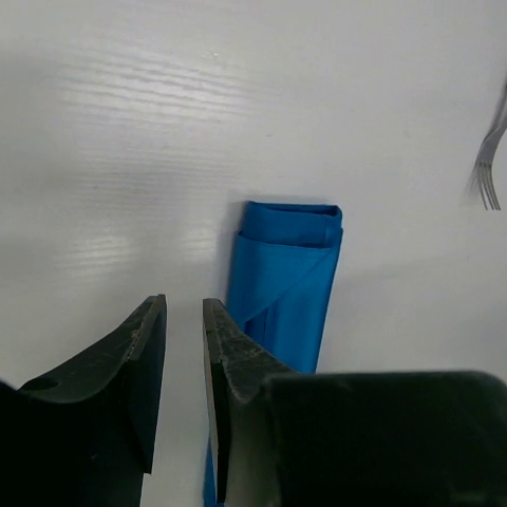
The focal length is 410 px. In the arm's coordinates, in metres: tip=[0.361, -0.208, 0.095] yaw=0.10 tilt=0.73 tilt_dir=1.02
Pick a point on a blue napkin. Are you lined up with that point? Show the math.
Blue napkin: pixel (286, 247)
Going straight down, the gripper lands at: (111, 244)
Gap right in the picture: about 0.098 m
Gap up in the picture: about -0.009 m
Picture right, in the arm's axes = (cos(yaw), sin(yaw)) = (cos(0.10), sin(0.10)) = (0.995, 0.100)
Picture up, in the arm's axes = (-sin(yaw), cos(yaw)) = (-0.100, 0.995)
Move = gap right * picture right + gap up * picture up = 0.098 * (0.995, 0.100) + (-0.009) * (-0.100, 0.995) = (0.098, 0.001) m
Target = tip + move = (0.361, -0.208) + (0.098, 0.001) = (0.459, -0.207) m
Distance to move = sqrt(0.098^2 + 0.001^2) = 0.098 m
Lined up (within 0.02 m)? 0.098 >= 0.02, so no
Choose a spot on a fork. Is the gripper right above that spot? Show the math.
Fork: pixel (482, 184)
Going straight down, the gripper lands at: (111, 244)
Gap right in the picture: about 0.342 m
Gap up in the picture: about 0.007 m
Picture right, in the arm's axes = (cos(yaw), sin(yaw)) = (cos(0.10), sin(0.10)) = (0.995, 0.100)
Picture up, in the arm's axes = (-sin(yaw), cos(yaw)) = (-0.100, 0.995)
Move = gap right * picture right + gap up * picture up = 0.342 * (0.995, 0.100) + 0.007 * (-0.100, 0.995) = (0.340, 0.041) m
Target = tip + move = (0.361, -0.208) + (0.340, 0.041) = (0.701, -0.167) m
Distance to move = sqrt(0.340^2 + 0.041^2) = 0.342 m
Lined up (within 0.02 m)? 0.342 >= 0.02, so no
